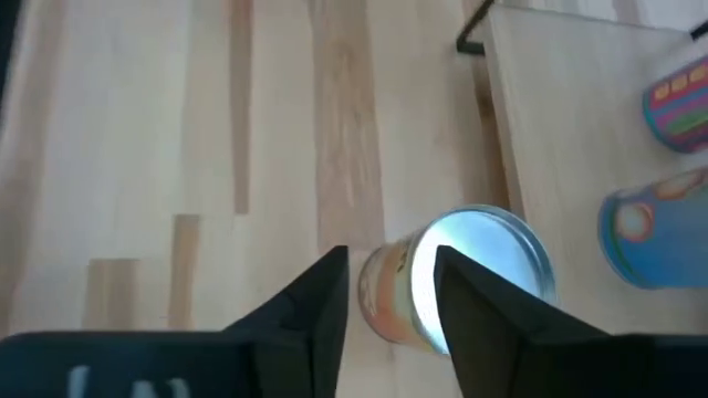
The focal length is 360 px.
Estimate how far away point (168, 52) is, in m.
0.246
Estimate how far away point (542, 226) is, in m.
0.224
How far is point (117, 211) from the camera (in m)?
0.211
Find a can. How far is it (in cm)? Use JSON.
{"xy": [653, 215], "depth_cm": 20.3}
